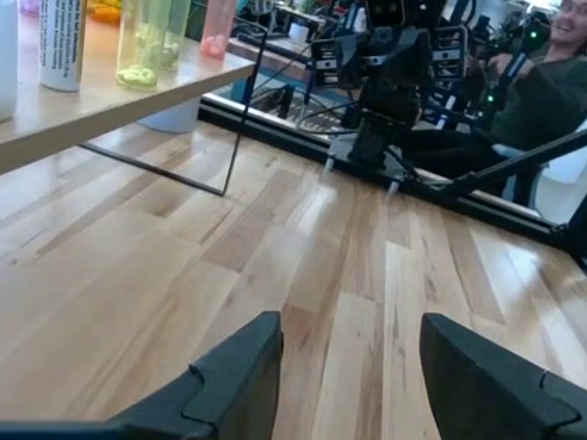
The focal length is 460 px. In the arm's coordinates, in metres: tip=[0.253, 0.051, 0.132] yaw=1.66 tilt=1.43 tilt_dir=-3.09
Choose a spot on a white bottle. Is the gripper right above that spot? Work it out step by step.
White bottle: pixel (60, 48)
Spot straight below the gripper: below the picture
Error right in the picture: about -0.137 m
Error up in the picture: about 0.132 m
Picture right, in the arm's axes = (cos(yaw), sin(yaw)) = (cos(1.66), sin(1.66)) = (-0.089, 0.996)
Picture up, in the arm's axes = (-sin(yaw), cos(yaw)) = (-0.996, -0.089)
Move = error right * picture right + error up * picture up = -0.137 * (-0.089, 0.996) + 0.132 * (-0.996, -0.089) = (-0.119, -0.148) m
New position = tip + move = (0.253, 0.051) + (-0.119, -0.148) = (0.134, -0.097) m
Distance to move = sqrt((-0.119)^2 + (-0.148)^2) = 0.190 m
Lined up (within 0.02 m)? 0.190 >= 0.02, so no
